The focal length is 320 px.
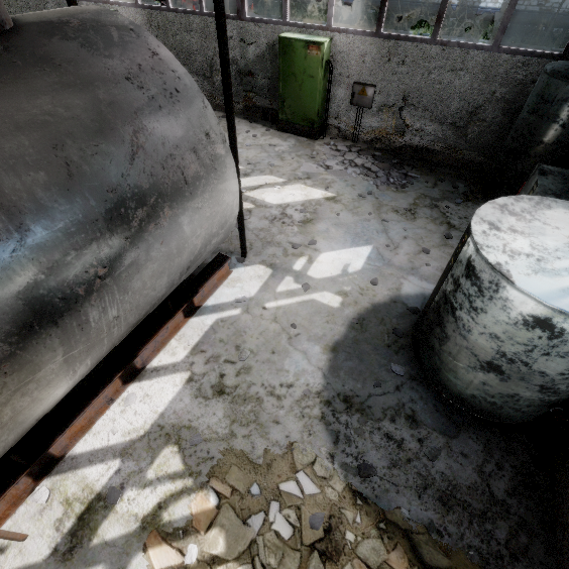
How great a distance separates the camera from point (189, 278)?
231 inches

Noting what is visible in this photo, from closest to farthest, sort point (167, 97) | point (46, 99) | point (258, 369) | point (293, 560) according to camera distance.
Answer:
1. point (46, 99)
2. point (293, 560)
3. point (167, 97)
4. point (258, 369)

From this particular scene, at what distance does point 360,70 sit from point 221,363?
827 centimetres

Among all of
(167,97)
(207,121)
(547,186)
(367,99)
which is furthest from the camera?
(367,99)

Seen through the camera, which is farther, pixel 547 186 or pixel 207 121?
pixel 547 186

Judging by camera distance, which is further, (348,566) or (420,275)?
(420,275)

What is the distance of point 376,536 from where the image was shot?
3.48 metres

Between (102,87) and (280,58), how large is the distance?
7.36 meters

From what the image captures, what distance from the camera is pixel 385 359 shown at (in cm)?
487

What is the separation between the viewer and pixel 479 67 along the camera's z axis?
7.24 meters

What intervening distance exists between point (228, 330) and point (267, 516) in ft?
8.18

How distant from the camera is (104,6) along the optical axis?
10.7 meters

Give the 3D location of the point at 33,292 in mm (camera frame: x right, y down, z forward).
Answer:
(-1976, 57, 2532)

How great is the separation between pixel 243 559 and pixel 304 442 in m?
1.31

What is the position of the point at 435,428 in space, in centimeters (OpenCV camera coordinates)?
(194, 185, 423)

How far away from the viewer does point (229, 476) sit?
150 inches

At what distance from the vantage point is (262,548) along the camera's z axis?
3244 millimetres

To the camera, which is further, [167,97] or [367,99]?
[367,99]

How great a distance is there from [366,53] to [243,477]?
9539mm

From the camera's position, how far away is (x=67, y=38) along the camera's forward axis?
9.89ft

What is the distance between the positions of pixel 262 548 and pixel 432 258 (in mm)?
5374

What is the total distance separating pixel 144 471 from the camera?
3842 millimetres

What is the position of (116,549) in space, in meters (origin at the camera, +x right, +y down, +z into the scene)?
(-1.72, 2.71, 3.38)
